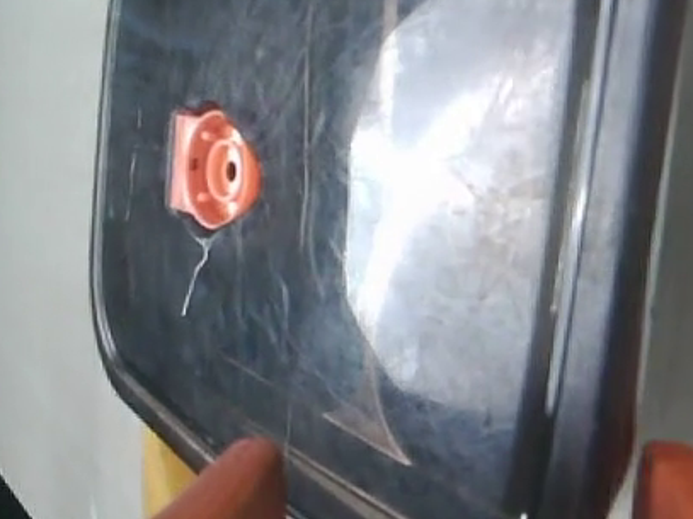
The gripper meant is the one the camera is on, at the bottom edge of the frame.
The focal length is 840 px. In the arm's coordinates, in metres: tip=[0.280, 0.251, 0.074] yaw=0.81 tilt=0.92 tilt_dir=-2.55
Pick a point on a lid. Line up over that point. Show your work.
Lid: pixel (392, 273)
Going straight down, the gripper lands at: (557, 472)
Error right in the picture ≈ -0.040 m
Error up in the picture ≈ 0.026 m
Picture right, in the arm's axes = (cos(yaw), sin(yaw)) = (cos(0.81), sin(0.81)) = (0.689, 0.724)
Picture up, in the arm's axes = (-sin(yaw), cos(yaw)) = (-0.724, 0.689)
Move = error right × picture right + error up × picture up = -0.040 × (0.689, 0.724) + 0.026 × (-0.724, 0.689) = (-0.046, -0.011) m
New position = tip + move = (0.280, 0.251) + (-0.046, -0.011) = (0.234, 0.240) m
Distance to move = √((-0.046)² + (-0.011)²) = 0.047 m
Already lined up (within 0.02 m)? 0.047 ≥ 0.02, so no
